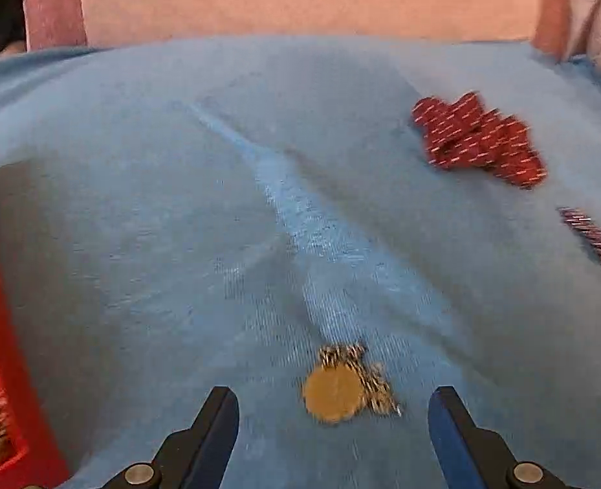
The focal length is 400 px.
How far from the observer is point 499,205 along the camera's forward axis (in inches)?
9.14

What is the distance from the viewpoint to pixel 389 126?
27.8 cm

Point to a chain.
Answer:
(341,390)

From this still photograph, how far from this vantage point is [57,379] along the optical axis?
0.453 ft

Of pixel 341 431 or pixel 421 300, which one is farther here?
pixel 421 300

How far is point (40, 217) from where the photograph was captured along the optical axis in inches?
7.78

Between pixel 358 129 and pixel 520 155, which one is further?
pixel 358 129

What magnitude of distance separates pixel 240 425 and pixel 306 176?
0.144 metres

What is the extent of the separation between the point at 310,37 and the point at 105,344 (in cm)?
39.1

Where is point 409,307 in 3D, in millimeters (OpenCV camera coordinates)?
(49, 28, 173)

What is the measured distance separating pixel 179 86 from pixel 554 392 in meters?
0.333

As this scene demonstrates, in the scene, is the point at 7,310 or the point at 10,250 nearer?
the point at 7,310

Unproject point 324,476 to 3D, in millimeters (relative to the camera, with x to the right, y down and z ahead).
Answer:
(7, 81, 123)

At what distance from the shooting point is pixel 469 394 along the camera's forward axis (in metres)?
0.145

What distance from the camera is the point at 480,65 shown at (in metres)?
0.413

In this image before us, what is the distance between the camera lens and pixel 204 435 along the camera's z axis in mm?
86

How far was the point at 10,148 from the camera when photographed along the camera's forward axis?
0.243 meters

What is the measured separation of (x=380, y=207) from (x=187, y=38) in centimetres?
32.2
